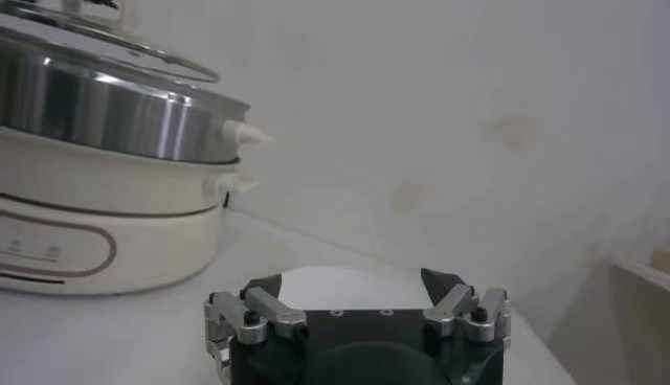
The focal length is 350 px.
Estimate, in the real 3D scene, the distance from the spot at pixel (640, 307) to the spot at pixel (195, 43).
Approximately 103.9 cm.
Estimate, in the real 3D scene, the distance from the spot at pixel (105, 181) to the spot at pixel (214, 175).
Approximately 10.4 cm.
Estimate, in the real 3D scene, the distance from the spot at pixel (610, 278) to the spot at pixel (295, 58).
Approximately 76.0 cm.
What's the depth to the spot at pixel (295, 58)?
Depth: 70.4 cm.
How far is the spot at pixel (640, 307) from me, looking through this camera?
65.6 cm or so.
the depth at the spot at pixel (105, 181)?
30.6 cm from the camera.
